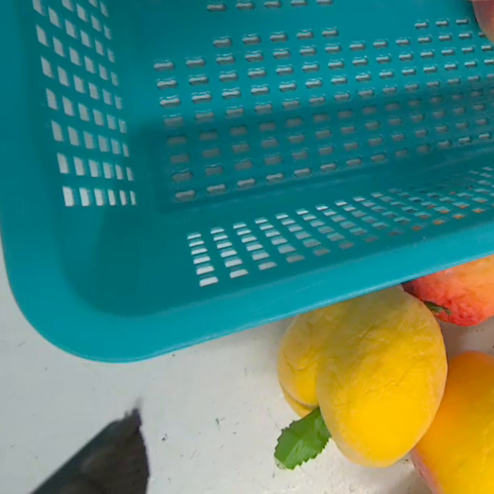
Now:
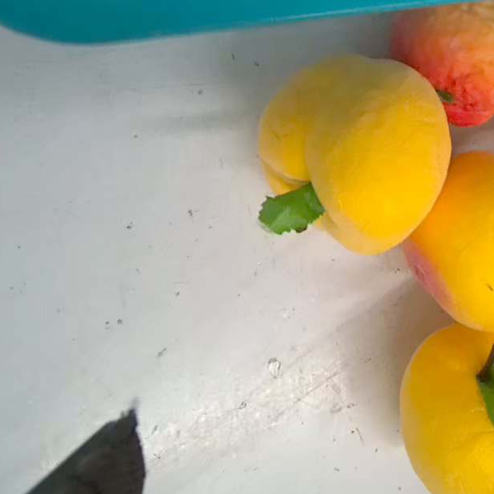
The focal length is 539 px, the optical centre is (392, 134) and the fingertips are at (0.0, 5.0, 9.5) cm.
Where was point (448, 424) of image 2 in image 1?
out of view
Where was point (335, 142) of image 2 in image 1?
[340, 385]
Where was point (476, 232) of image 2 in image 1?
[471, 449]
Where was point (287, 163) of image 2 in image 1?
[301, 392]
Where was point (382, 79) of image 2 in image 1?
[383, 319]
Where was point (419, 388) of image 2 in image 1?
out of view
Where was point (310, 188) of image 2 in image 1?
[320, 418]
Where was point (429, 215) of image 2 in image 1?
[428, 431]
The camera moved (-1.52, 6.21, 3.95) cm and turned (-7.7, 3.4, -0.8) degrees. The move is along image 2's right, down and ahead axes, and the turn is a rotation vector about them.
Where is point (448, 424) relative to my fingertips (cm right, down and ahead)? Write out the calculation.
Same point in image 1: out of view, so can't triangulate
Depth by eye ≈ 22.4 cm
Right of the camera ≈ 2.3 cm
Down from the camera ≈ 11.3 cm
From the fingertips = (right, down, depth) − fingertips = (2.3, 11.3, 22.4) − (0.0, 5.0, 9.5) = (2.3, 6.3, 12.9) cm
Between the fingers? no
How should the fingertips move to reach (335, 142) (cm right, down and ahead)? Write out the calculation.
Same point in image 1: (340, 385)
Lens distortion: small, but non-square pixels can throw off triangulation
Depth by eye ≈ 19.0 cm
Right of the camera = (x − centre x) × depth ÷ focal length = (335 − 392) × 19.0 ÷ 539 = -2.0 cm
Down from the camera = (y − centre y) × depth ÷ focal length = (142 − 134) × 19.0 ÷ 539 = 0.3 cm
From the fingertips = (right, down, depth) − fingertips = (-2.0, 0.3, 19.0) − (0.0, 5.0, 9.5) = (-2.0, -4.7, 9.5) cm
Between the fingers? no
